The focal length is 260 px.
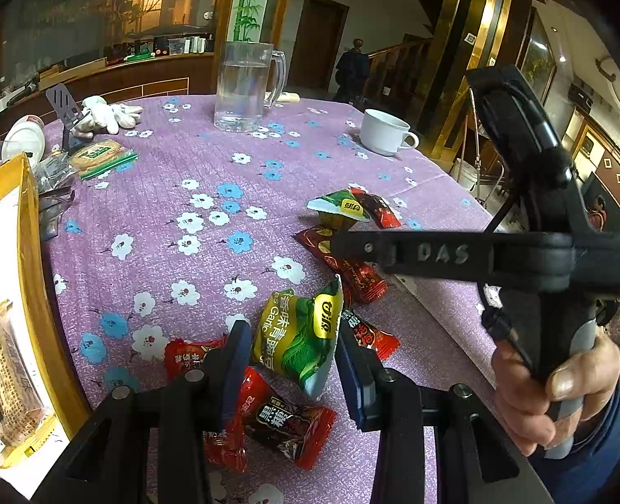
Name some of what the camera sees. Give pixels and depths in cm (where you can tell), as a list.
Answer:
- purple flowered tablecloth [171, 254]: 17.1 cm
- green garlic-pea packet [299, 337]: 11.5 cm
- glass mug [243, 88]
- green biscuit pack [101, 157]: 22.0 cm
- white cup [384, 132]: 38.6 cm
- yellow box [30, 258]

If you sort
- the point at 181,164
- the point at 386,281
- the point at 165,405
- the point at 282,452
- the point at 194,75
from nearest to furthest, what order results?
1. the point at 165,405
2. the point at 282,452
3. the point at 386,281
4. the point at 181,164
5. the point at 194,75

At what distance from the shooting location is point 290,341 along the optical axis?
11.6 cm

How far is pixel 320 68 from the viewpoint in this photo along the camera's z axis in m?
3.87

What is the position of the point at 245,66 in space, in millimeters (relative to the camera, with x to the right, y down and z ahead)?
(-87, -271, 288)

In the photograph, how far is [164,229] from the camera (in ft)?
0.61

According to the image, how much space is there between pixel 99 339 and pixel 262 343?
0.10 meters

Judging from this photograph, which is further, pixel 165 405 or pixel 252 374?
pixel 252 374

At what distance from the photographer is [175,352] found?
0.11m

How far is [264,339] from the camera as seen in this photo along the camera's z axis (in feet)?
0.41

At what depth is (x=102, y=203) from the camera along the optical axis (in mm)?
187

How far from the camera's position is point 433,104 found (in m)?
1.70

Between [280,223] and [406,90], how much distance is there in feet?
11.53

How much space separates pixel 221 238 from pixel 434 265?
16.1cm

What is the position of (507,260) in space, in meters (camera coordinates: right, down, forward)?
(0.069, 0.002, 0.069)

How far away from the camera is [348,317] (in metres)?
0.16

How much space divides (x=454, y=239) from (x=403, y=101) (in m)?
3.42

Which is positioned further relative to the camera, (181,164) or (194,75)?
(194,75)
